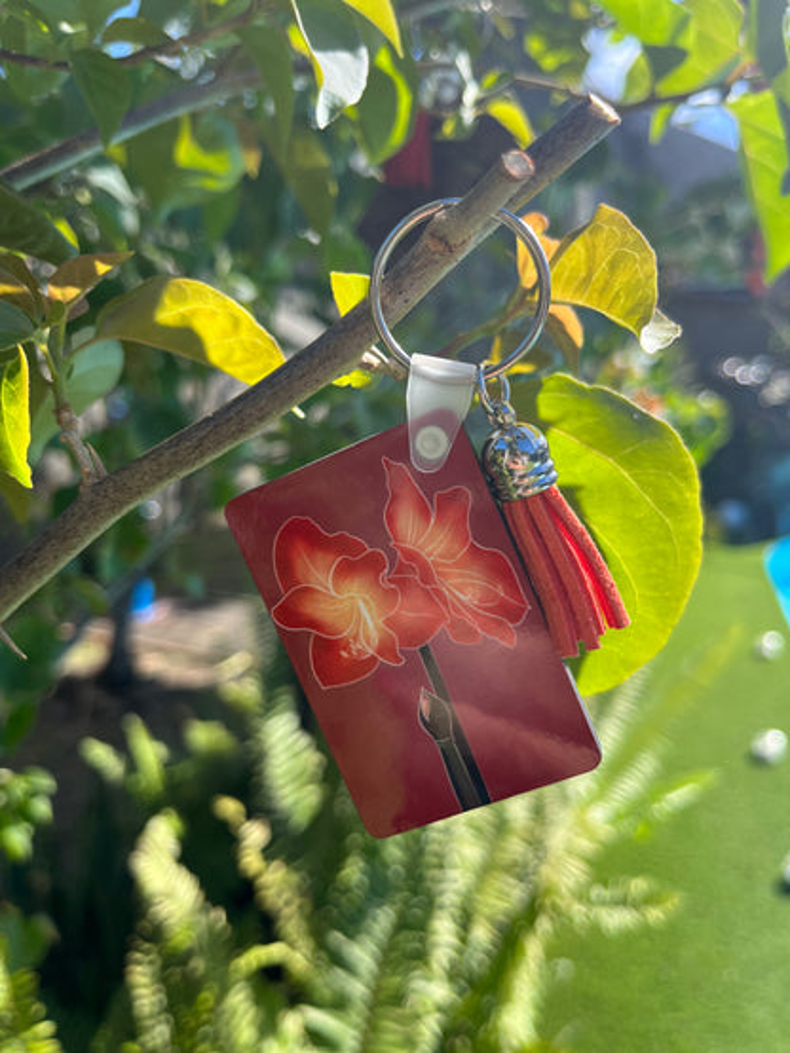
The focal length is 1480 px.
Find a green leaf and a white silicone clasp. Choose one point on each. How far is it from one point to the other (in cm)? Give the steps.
Green leaf: at (623, 511), depth ≈ 26.3 cm
White silicone clasp: at (435, 406), depth ≈ 25.2 cm
Offset in the image plane ≈ 3.8 cm
Depth offset = 26.3 - 25.2 = 1.1 cm
Total distance = sqrt(offset in the image plane^2 + depth offset^2) = sqrt(3.8^2 + 1.1^2) = 4.0 cm
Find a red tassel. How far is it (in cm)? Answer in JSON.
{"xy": [551, 541], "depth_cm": 24.9}
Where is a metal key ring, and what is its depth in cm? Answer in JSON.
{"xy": [523, 240], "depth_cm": 24.9}
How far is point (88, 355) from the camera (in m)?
0.290
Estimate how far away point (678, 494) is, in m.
0.256
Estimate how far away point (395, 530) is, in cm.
25.8
